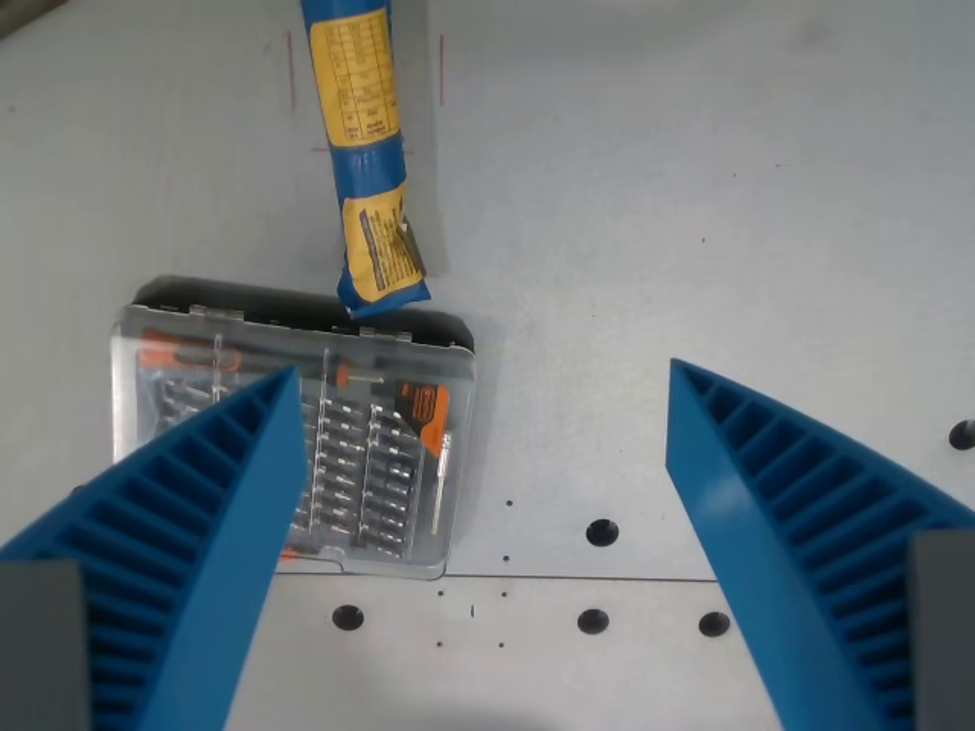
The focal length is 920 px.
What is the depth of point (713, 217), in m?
0.435
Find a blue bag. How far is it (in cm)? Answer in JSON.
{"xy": [363, 137], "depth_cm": 38.3}
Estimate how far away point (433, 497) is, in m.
0.467
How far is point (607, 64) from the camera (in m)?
0.405
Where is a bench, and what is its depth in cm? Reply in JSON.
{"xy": [686, 198], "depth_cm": 43.1}
